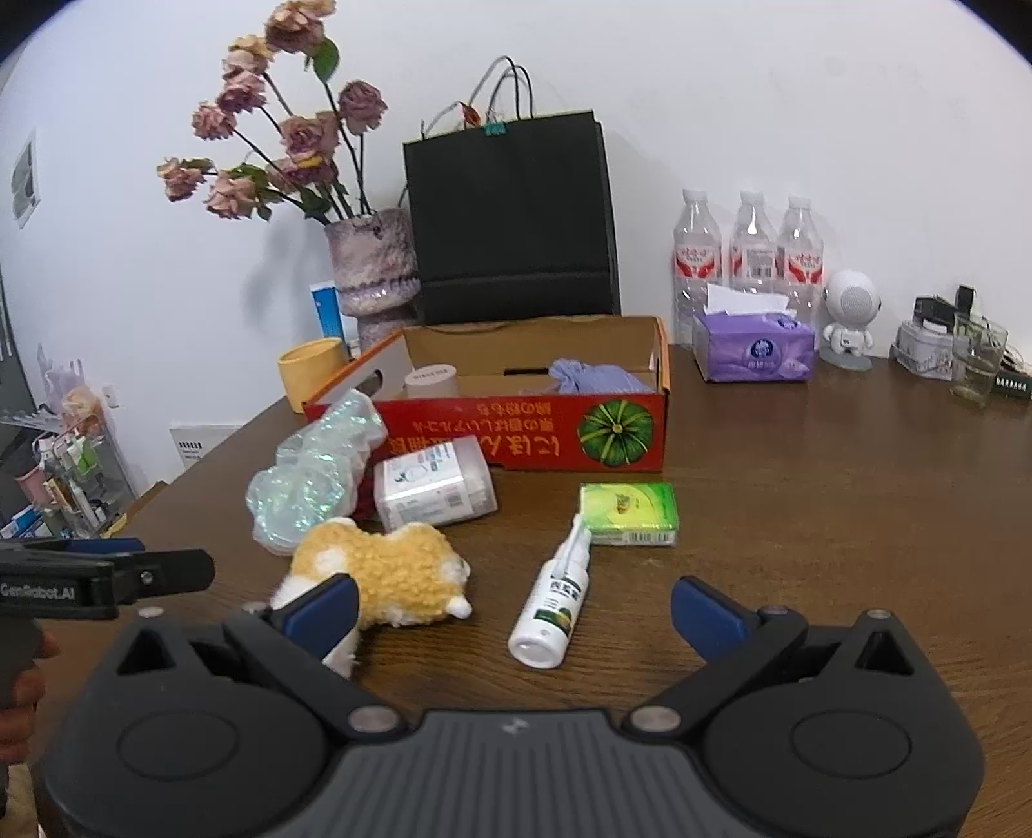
Q1. Which direction of camera yaw, right or left, would take the tissue pack farther from the middle of the image?
A1. Left.

Q2. Reading the picture like a line of English text, which of the purple cloth pouch or the white roll would you reach first?
A2. The white roll.

Q3. Is a small rightward camera yaw a good way to centre the tissue pack?
A3. Yes.

Q4. A robot must reject the incorrect claim about distance to the camera. Which does it reject: the spray bottle at (552, 606) is nearer or the tissue pack is nearer?
A4. The tissue pack is nearer.

Q5. If the robot exchanged the positions of the white roll and the purple cloth pouch, would the purple cloth pouch appear on the left or right of the white roll?
A5. Left.

